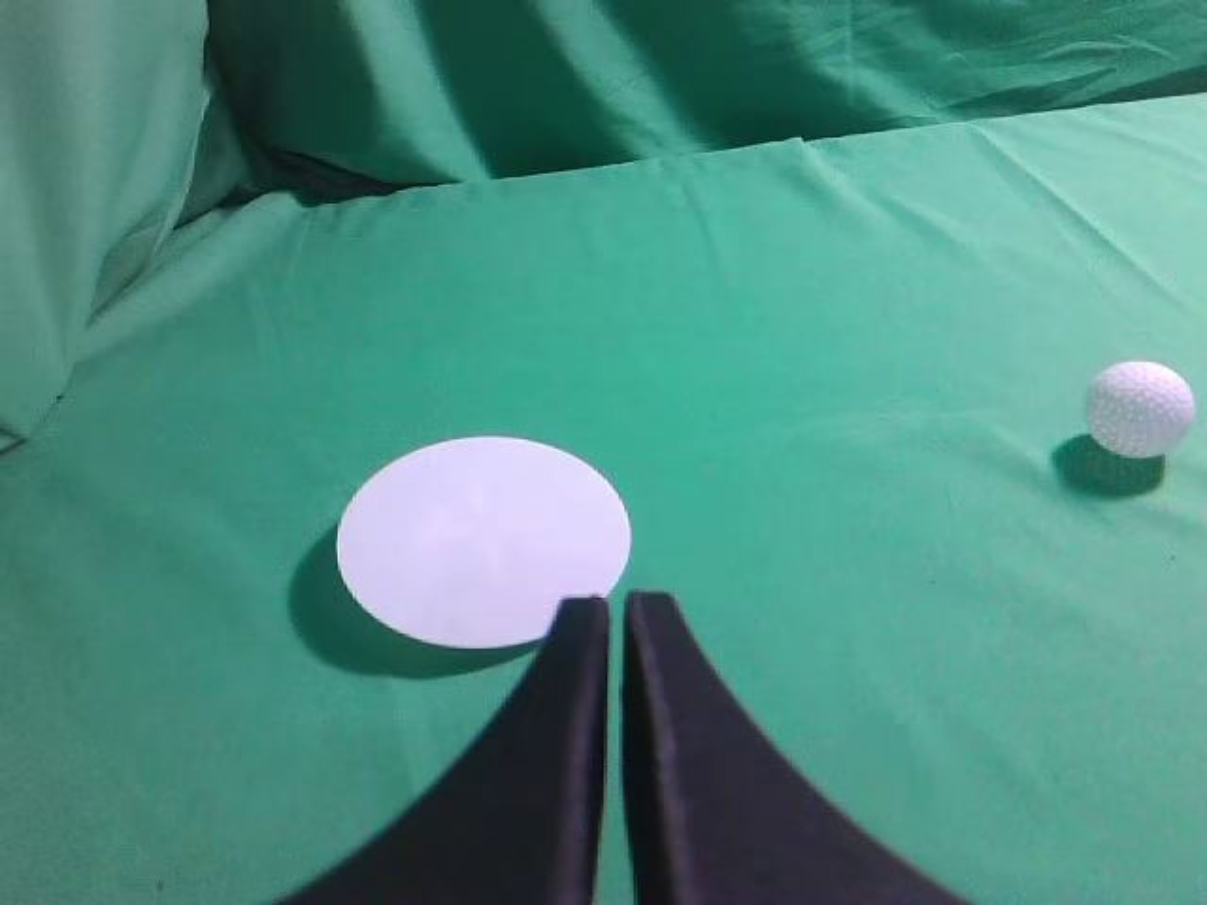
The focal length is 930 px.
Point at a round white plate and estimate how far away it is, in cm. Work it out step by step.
Pixel: (466, 538)
Edge pixels: (338, 543), (628, 543)
Size in pixels = 628 - 338 = 290 px
Real size ≈ 11.7 cm
Depth = focal length × real size / size in pixels = 930 × 11.7 / 290 = 37.5 cm
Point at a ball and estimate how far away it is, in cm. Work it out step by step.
Pixel: (1141, 404)
Edge pixels: (1140, 362), (1140, 457)
Size in pixels = 457 - 362 = 95 px
Real size ≈ 3.8 cm
Depth = focal length × real size / size in pixels = 930 × 3.8 / 95 = 37.2 cm
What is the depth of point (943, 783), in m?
0.285
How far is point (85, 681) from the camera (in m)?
0.345
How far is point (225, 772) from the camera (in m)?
0.311
